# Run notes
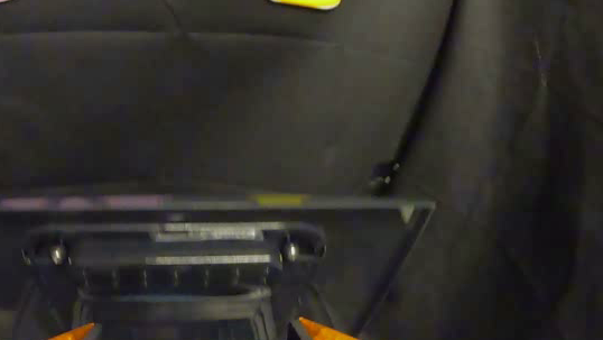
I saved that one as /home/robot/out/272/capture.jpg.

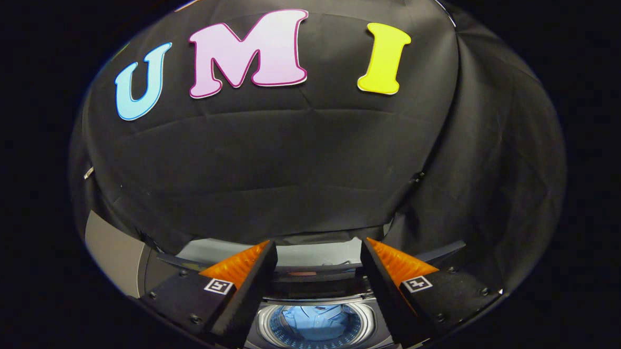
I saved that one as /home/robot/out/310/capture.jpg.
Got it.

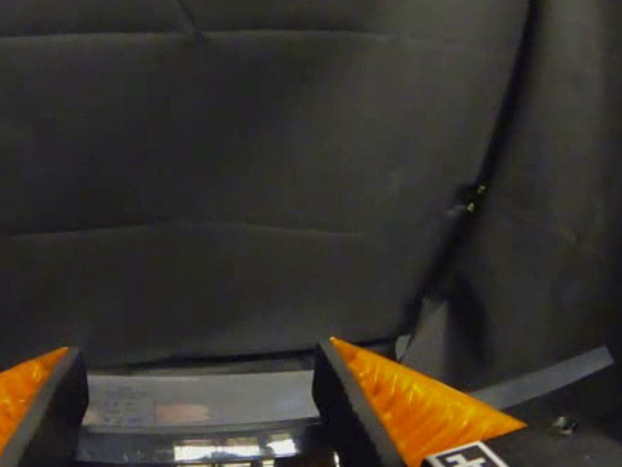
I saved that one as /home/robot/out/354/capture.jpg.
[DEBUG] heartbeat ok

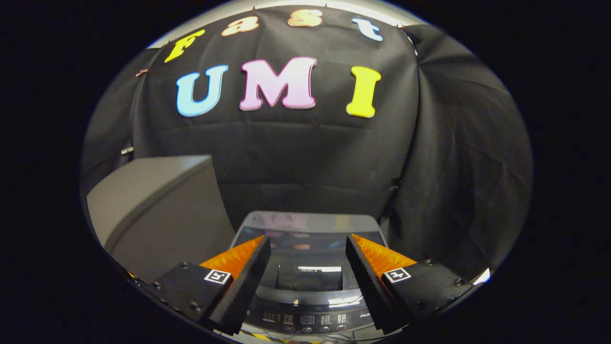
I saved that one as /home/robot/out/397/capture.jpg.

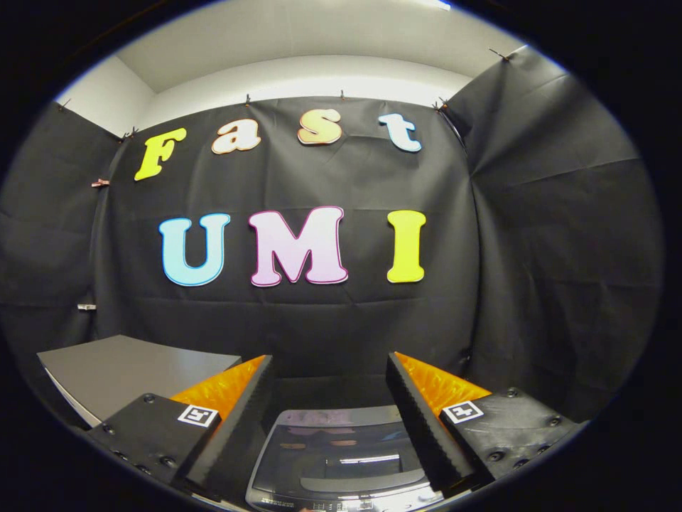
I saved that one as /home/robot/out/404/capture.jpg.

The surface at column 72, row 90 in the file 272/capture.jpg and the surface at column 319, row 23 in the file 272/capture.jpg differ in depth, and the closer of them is the surface at column 72, row 90 in the file 272/capture.jpg.
